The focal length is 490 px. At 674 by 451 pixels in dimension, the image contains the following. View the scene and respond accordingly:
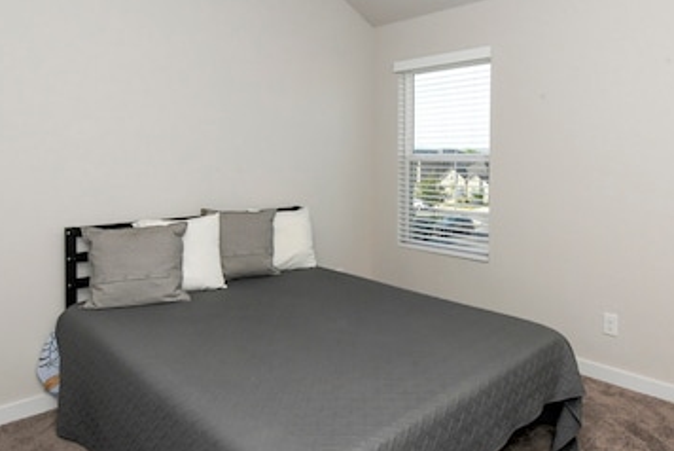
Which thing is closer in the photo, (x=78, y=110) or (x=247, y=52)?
(x=78, y=110)

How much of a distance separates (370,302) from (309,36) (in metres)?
2.05

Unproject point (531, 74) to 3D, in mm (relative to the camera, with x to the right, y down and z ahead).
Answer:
(1225, -948, 2907)

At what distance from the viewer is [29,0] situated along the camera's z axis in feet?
7.96

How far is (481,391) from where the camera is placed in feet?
5.53

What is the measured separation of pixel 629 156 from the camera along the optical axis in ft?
8.36

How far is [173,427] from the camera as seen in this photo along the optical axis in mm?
1610

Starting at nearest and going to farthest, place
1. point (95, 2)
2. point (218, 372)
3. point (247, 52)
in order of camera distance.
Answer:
point (218, 372) → point (95, 2) → point (247, 52)

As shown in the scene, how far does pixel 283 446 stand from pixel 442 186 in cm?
258

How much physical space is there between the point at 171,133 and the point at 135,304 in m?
1.01

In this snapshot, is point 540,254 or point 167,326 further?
point 540,254

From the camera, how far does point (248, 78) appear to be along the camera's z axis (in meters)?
3.24

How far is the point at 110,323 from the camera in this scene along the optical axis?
2305 millimetres

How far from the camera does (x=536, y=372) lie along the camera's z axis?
1.93m

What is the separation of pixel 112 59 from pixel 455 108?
7.20 feet

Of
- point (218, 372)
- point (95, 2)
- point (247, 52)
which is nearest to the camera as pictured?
point (218, 372)

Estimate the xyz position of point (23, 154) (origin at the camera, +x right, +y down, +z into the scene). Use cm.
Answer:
(-148, -36, 249)

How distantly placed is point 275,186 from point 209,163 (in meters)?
0.51

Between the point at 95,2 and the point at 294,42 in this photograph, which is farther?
the point at 294,42

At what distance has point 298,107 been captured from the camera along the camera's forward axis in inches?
138

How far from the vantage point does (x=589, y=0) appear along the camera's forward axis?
2595 millimetres

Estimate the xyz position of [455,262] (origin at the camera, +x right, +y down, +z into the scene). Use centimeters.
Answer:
(87, 25, 352)

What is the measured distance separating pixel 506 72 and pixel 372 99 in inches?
48.7
